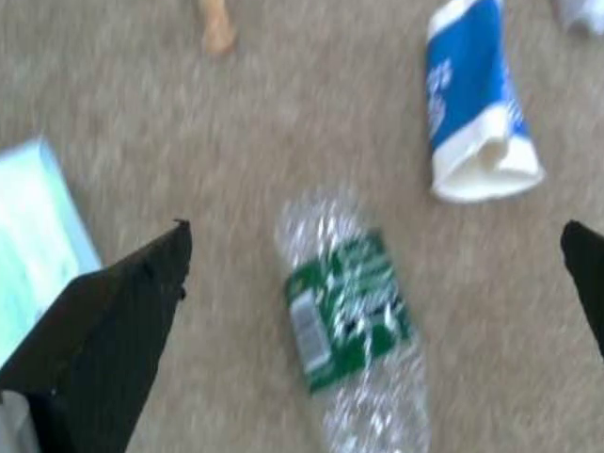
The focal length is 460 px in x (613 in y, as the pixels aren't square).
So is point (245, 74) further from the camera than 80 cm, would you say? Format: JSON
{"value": false}
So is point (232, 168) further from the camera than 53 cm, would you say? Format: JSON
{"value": false}
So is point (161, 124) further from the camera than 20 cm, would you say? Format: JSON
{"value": true}
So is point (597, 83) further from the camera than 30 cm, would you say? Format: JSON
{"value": true}
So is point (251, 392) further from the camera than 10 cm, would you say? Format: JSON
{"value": true}
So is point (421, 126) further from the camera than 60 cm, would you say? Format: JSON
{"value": false}
